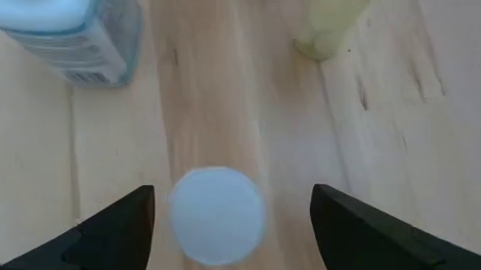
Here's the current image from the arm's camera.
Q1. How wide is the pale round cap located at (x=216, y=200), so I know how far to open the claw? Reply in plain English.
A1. Somewhere near 2.6 centimeters.

